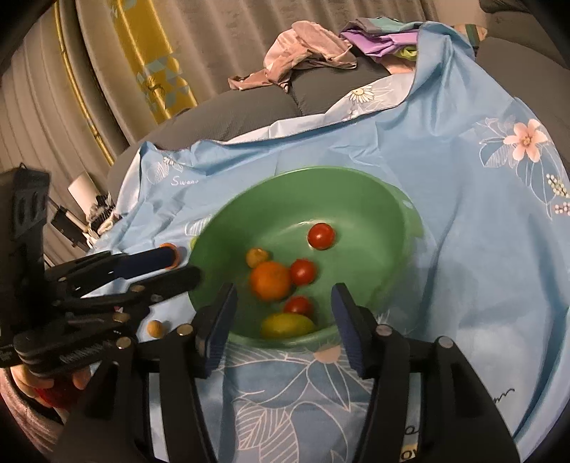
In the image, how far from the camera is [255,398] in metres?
0.15

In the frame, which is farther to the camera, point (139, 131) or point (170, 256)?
point (139, 131)

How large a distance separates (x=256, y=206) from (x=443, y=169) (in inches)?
12.62

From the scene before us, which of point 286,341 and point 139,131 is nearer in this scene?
point 286,341

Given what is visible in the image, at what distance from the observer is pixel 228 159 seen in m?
0.56

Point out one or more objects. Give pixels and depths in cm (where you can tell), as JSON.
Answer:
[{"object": "yellow-green fruit", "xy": [287, 326], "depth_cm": 16.1}, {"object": "yellow tomato", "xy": [257, 257]}]

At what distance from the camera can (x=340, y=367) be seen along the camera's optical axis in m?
0.16

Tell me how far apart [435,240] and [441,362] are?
202mm

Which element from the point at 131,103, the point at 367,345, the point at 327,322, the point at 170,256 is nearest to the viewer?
the point at 367,345

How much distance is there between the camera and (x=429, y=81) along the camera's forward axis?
1.091ft

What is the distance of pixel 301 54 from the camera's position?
408 mm

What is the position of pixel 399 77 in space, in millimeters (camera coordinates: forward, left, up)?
(365, -268, 367)

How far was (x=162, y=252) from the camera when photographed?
0.538 ft

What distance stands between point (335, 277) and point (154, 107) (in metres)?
1.17

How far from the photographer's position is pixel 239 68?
2.552 feet

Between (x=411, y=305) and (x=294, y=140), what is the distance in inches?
18.77

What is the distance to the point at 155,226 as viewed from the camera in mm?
409

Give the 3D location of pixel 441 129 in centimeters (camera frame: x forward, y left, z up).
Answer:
(36.4, -35.4, 23.7)
